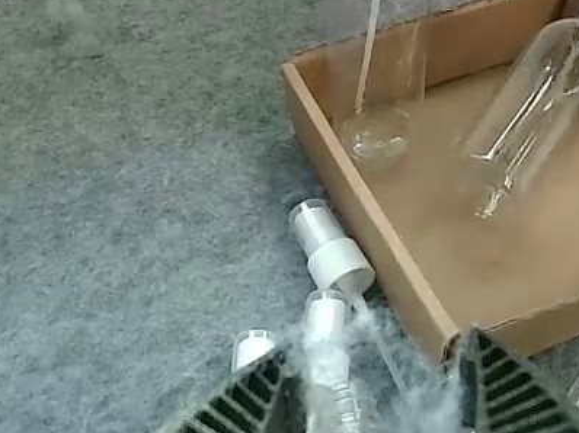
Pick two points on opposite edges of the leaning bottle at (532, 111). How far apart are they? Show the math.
Actual size ~ 3.8 cm
Endpoints: (501, 90), (566, 134)
Size in the image = sqrt((566 - 501)**2 + (134 - 90)**2) = 78 px
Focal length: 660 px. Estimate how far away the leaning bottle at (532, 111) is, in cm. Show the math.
Depth = focal length * actual size / size in the image = 660 * 3.8 / 78 = 32.2 cm
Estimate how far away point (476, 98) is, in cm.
32.3
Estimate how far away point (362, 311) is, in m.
0.251
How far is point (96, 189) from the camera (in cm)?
29.9
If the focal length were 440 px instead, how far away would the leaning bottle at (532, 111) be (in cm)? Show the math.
Depth = focal length * actual size / size in the image = 440 * 3.8 / 78 = 21.4 cm
